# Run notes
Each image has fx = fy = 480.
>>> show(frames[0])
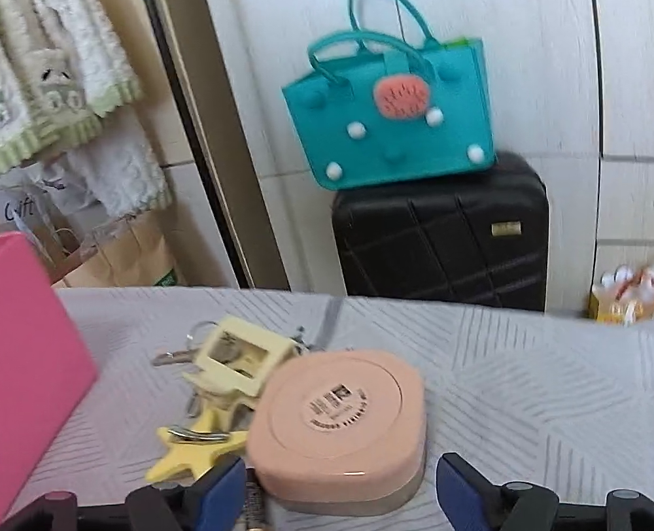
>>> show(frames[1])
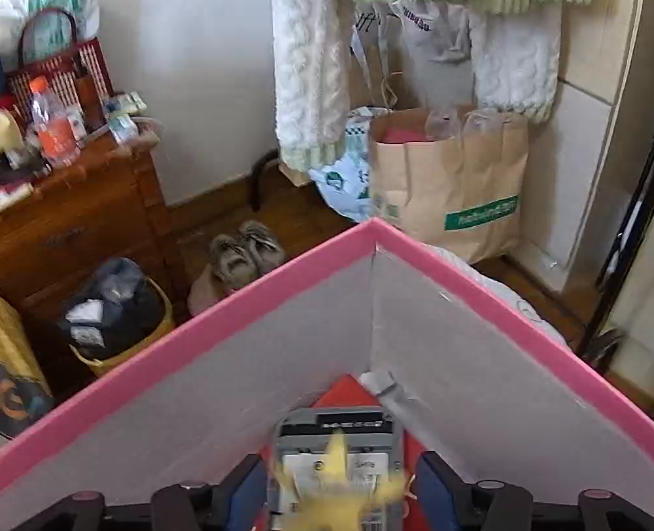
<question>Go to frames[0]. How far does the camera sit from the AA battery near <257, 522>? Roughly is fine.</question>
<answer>0.17 metres</answer>
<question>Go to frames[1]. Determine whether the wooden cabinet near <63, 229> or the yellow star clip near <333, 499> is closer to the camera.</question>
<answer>The yellow star clip</answer>
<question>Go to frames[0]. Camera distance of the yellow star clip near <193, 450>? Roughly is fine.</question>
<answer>0.21 metres</answer>
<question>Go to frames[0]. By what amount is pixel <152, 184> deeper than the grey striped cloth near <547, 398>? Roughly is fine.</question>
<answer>0.99 metres</answer>
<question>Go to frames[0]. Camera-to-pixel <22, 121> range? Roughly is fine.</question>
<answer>0.81 metres</answer>
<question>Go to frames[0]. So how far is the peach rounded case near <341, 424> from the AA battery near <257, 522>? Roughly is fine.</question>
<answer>0.05 metres</answer>
